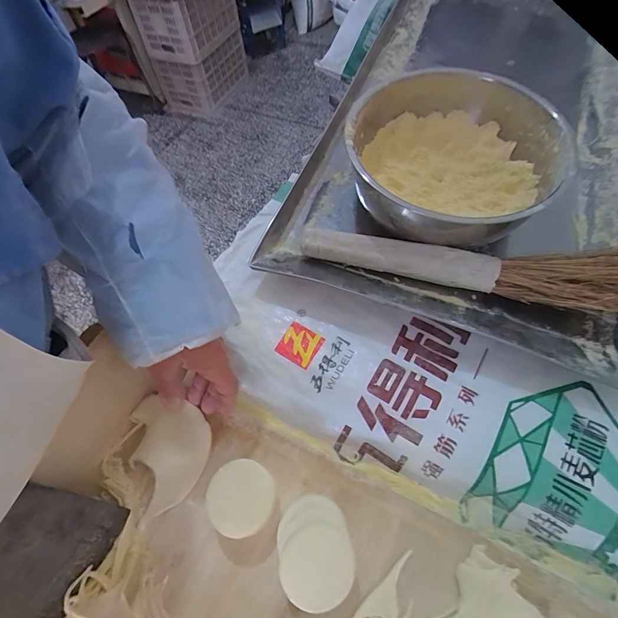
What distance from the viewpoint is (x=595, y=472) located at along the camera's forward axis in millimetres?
319

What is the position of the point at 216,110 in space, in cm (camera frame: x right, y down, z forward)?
(-54.5, -117.2, 209.7)

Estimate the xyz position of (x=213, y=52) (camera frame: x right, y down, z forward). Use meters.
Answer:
(-0.507, -1.366, 1.888)

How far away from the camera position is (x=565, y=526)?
1.034 feet

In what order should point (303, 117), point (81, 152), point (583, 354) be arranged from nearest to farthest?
point (81, 152) < point (583, 354) < point (303, 117)

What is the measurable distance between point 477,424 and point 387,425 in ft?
0.285

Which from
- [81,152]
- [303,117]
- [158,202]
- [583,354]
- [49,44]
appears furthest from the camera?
[303,117]

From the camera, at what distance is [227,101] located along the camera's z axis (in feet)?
7.063

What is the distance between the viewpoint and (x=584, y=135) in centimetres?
52.8

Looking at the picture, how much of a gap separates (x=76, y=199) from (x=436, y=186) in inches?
17.21

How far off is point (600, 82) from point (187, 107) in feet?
6.592

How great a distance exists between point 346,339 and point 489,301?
6.78 inches

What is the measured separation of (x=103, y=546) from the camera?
323 mm

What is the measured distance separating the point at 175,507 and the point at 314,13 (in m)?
2.827

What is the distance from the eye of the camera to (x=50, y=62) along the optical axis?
0.237m

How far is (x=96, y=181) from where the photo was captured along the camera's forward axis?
0.274 metres

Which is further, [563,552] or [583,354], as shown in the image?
[583,354]

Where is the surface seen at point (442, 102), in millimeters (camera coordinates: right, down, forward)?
(192, -297, 510)

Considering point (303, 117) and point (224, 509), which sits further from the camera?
point (303, 117)

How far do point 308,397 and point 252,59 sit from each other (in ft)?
8.121

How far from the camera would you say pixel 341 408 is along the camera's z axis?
0.376m

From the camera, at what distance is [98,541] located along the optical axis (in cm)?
32.0

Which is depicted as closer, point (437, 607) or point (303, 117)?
point (437, 607)
